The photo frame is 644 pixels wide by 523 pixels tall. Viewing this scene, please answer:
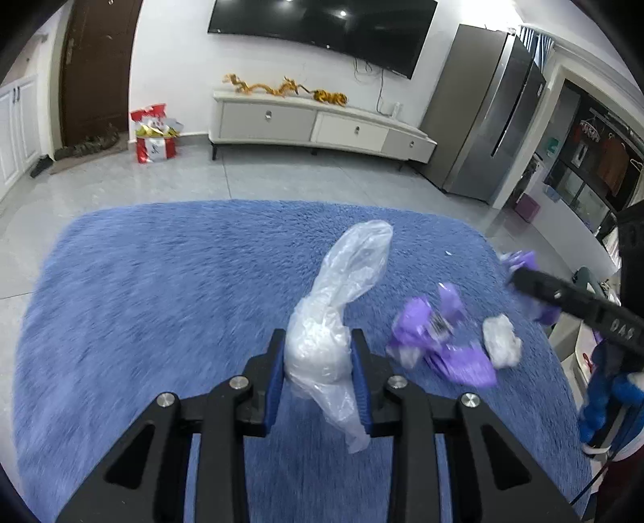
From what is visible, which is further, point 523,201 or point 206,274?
point 523,201

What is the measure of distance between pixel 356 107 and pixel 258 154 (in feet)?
2.900

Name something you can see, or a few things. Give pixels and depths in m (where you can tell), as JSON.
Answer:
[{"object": "white paper wad", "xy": [501, 340], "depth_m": 0.175}, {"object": "white TV cabinet", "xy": [317, 124], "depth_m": 1.382}, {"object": "blue rug", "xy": [160, 302], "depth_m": 0.152}, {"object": "crumpled clear plastic bag", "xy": [338, 305]}]

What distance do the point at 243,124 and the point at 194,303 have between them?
139.3 centimetres

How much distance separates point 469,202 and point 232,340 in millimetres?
2518

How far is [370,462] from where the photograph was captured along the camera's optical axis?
0.376 feet

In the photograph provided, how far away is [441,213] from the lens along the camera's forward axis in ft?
5.171

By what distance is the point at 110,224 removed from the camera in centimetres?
18.1

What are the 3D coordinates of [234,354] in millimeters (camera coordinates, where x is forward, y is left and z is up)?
(144, 54, -53)

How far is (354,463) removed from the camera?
0.113 meters

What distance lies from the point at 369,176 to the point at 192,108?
1318mm

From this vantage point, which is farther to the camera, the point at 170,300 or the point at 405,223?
the point at 405,223

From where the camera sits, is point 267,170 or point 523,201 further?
point 523,201

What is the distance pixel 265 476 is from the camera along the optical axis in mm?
98

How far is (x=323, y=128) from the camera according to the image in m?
1.417

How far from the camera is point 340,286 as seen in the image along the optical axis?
11.2 cm

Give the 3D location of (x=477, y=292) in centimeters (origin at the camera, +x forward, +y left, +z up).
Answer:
(25.2, -19.0, -2.6)

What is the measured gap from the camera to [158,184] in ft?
3.343
